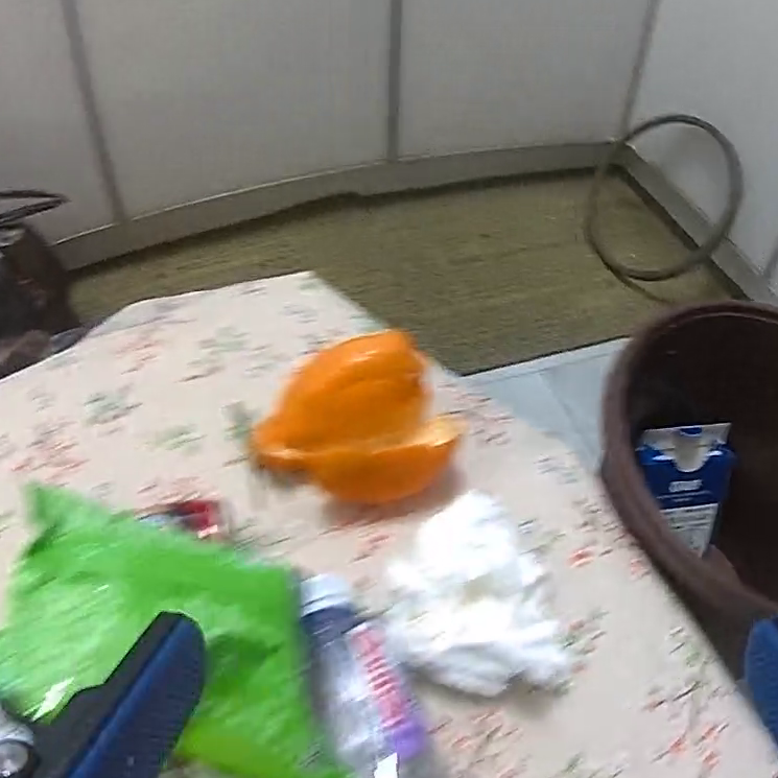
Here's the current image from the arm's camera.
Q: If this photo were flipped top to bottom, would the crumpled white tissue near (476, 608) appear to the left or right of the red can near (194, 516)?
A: right
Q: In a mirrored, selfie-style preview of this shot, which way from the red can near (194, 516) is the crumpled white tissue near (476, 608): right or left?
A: left
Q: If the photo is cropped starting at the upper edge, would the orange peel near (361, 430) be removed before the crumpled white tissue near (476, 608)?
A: yes
